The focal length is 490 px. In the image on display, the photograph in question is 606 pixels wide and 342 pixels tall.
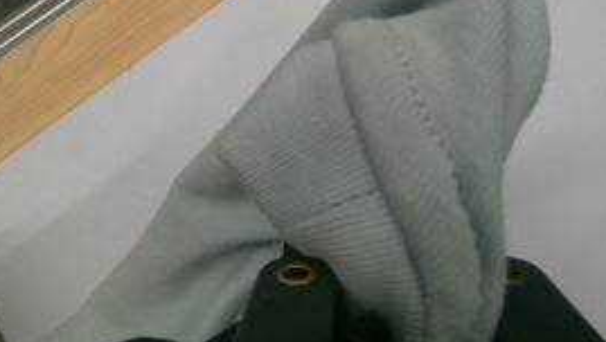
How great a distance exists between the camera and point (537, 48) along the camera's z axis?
7.6 centimetres

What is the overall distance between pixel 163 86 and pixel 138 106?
0.081 ft

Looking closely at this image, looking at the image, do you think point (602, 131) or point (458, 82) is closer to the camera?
point (458, 82)

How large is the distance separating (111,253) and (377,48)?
325 millimetres

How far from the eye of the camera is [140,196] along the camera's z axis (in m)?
0.36

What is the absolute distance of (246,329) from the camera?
6.7 centimetres

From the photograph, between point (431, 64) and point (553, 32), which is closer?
point (431, 64)

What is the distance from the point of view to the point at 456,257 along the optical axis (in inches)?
2.80

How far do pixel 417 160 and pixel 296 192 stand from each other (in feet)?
0.07

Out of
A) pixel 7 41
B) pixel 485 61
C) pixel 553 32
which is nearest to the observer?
pixel 485 61

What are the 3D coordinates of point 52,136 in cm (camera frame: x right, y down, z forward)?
(-19.3, -2.7, 38.3)

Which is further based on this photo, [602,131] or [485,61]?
[602,131]

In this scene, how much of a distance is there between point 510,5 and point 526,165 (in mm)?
299

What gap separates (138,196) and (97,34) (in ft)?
0.53

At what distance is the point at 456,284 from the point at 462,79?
0.03 meters

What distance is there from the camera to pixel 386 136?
7.4 cm

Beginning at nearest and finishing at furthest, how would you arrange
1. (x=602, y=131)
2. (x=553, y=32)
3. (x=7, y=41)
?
(x=602, y=131), (x=553, y=32), (x=7, y=41)

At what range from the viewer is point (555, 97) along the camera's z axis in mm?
355

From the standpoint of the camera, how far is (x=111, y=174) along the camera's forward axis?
37.0cm

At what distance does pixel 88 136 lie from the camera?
1.249ft

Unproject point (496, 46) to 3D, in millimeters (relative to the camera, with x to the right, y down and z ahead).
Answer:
(29, -19, 72)

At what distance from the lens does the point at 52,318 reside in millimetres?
344

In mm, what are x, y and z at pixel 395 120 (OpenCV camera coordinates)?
(14, -8, 73)
